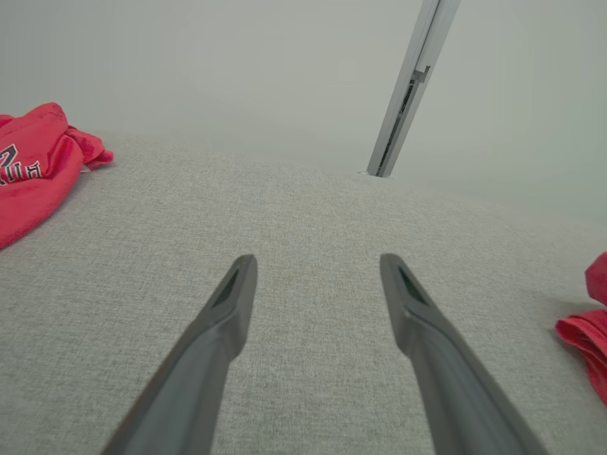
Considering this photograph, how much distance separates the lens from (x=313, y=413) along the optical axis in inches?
6.12

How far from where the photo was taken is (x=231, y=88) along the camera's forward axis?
709 mm

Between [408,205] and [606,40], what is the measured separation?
71.0 centimetres

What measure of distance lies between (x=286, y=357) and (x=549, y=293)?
0.261 meters

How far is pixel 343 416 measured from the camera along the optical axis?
15.7cm

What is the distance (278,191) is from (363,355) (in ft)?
0.677

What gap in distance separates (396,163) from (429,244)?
0.546m

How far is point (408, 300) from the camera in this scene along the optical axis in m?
0.080

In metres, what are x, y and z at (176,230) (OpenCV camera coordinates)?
(-0.099, 0.003, 0.250)

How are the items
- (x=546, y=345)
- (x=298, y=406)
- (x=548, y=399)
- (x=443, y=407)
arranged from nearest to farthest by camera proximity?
1. (x=443, y=407)
2. (x=298, y=406)
3. (x=548, y=399)
4. (x=546, y=345)

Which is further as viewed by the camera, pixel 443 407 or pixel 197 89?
pixel 197 89

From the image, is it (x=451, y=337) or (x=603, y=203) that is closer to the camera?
(x=451, y=337)

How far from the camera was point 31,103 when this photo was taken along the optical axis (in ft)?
2.376

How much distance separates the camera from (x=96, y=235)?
23.3cm

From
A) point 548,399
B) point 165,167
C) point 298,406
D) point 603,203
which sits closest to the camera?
point 298,406

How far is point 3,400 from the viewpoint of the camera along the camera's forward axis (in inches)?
5.43

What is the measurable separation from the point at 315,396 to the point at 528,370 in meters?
0.153

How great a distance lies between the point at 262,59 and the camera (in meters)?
0.675

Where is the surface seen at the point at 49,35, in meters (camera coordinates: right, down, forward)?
(-0.516, -0.391, 0.651)

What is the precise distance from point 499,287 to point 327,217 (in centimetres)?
17.1

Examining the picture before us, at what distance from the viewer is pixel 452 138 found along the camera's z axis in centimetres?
75.8

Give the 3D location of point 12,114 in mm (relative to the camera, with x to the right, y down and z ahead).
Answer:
(-671, -261, 741)

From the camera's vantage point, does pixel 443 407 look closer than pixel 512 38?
Yes
